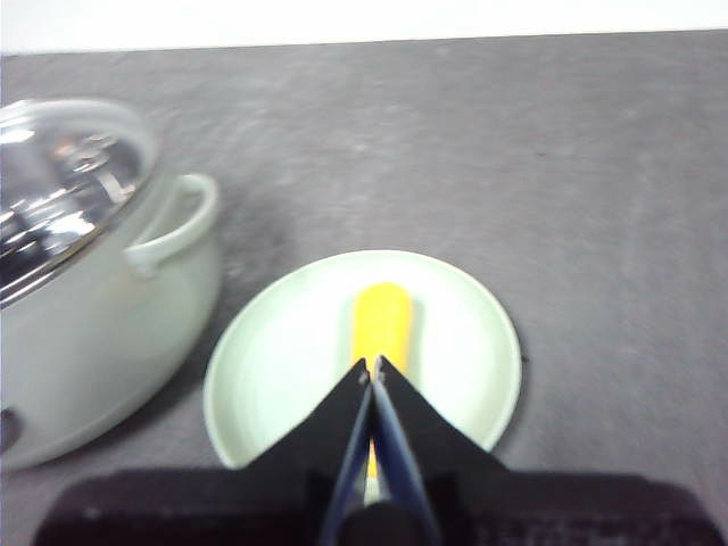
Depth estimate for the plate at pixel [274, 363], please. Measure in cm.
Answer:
Maybe 36 cm.
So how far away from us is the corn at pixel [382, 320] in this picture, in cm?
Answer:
Estimated at 34 cm.
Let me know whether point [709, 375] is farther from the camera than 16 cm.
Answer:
yes
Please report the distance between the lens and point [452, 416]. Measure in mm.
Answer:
Somewhere near 319 mm.
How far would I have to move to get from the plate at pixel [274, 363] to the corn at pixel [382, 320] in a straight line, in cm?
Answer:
Close to 9 cm.
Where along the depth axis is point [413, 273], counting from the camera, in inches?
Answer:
15 in, roughly.
